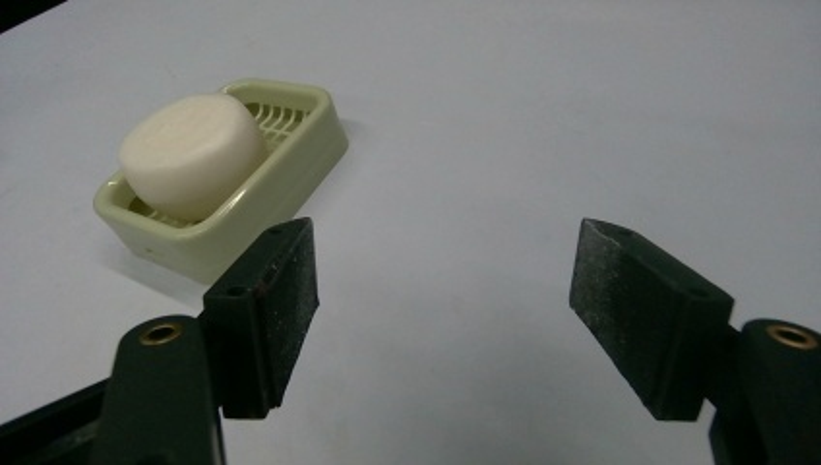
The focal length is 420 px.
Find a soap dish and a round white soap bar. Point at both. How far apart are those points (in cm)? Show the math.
Soap dish: at (198, 247), depth ~ 18.5 cm
Round white soap bar: at (192, 150), depth ~ 18.8 cm
Difference in the image plane ~ 4.4 cm
Depth difference = 18.8 - 18.5 = 0.3 cm
Straight-line distance = sqrt(difference in the image plane**2 + depth difference**2) = sqrt(4.4**2 + 0.3**2) = 4.4 cm
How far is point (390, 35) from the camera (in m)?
0.34
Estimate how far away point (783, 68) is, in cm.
24.5
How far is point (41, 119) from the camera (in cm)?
34.2
